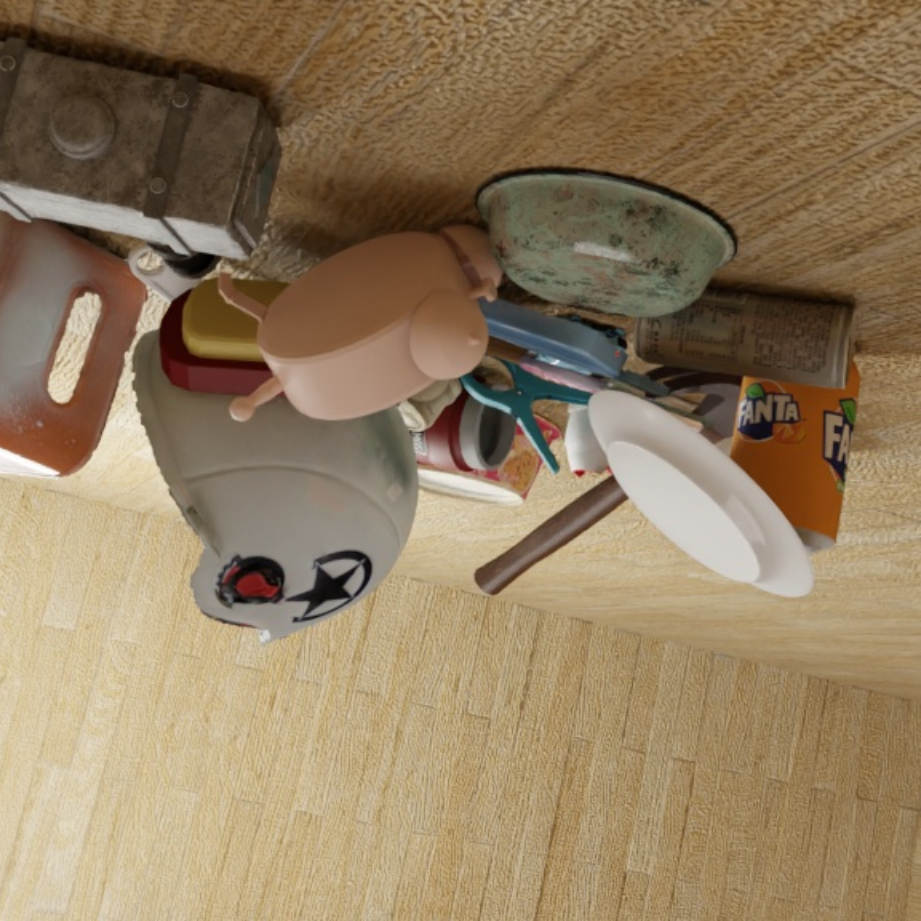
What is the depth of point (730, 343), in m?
0.907
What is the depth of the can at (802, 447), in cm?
99.2
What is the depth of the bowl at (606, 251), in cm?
86.6
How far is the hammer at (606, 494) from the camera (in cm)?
117.4
